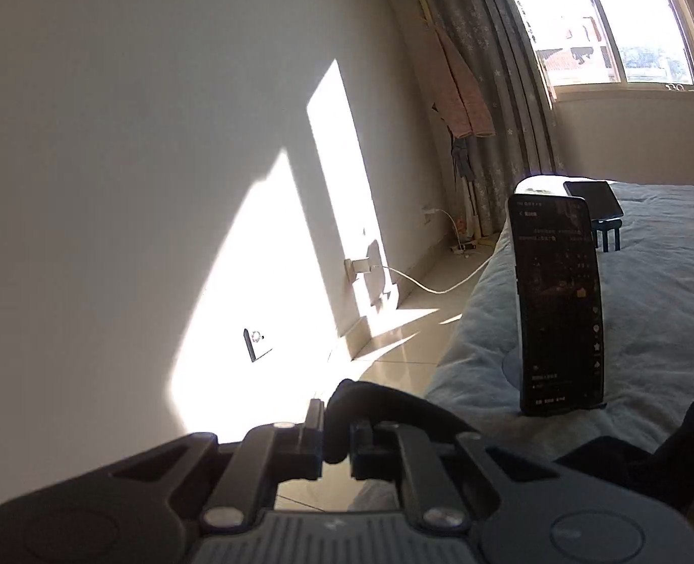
Determine whether the phone seen at (559, 306) is positioned at a distance of less than 10 cm from the camera.
Options: No | Yes
=> No
Determine whether point (216, 410) is positioned at a distance of less than 50 cm from the camera.
Options: No | Yes
=> No
Determine whether point (588, 526) is positioned at a distance of less than 3 cm from the camera.
Options: No | Yes
=> No
Determine whether point (87, 329) is positioned at a distance of less than 20 cm from the camera.
Options: Yes | No
=> No
Determine whether point (72, 428) is positioned at a distance of less than 26 cm from the camera.
Options: Yes | No
=> No
